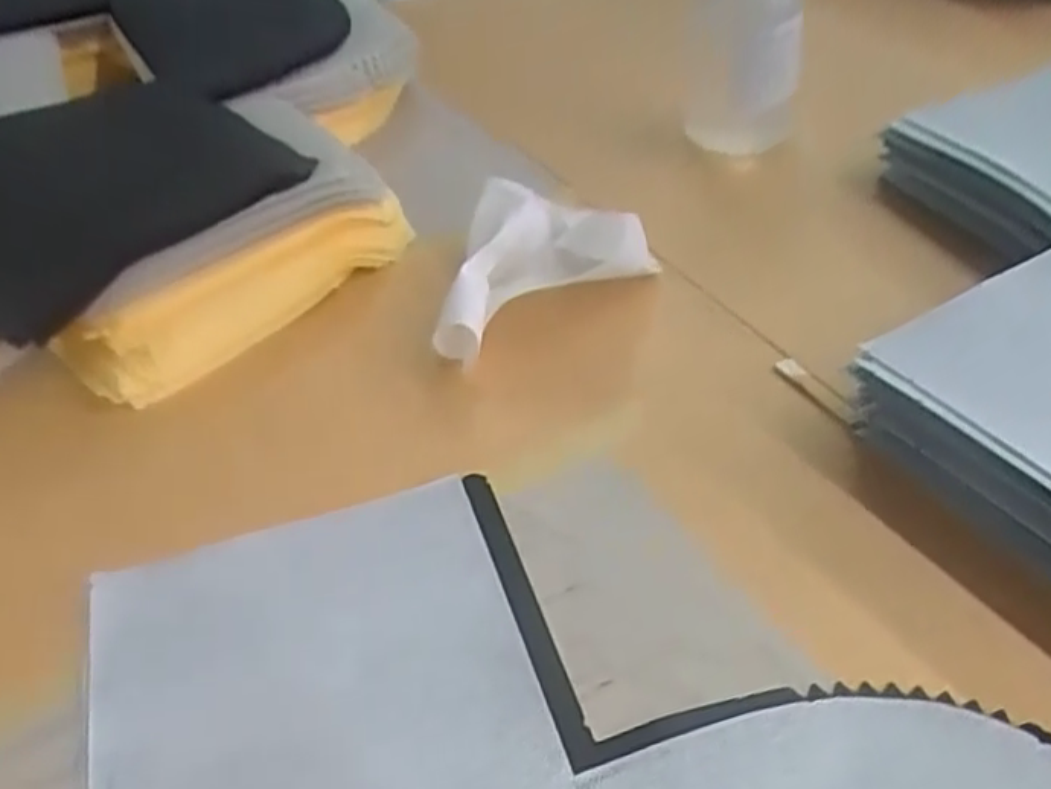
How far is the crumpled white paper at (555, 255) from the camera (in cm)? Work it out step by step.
Opposite edges: (432, 342), (645, 235)
Actual size ≈ 11.8 cm
Apparent size = √((645 − 432)² + (342 − 235)²) = 238 px
Focal length ≈ 890 px
Depth = focal length × actual size / apparent size = 890 × 11.8 / 238 = 44.1 cm
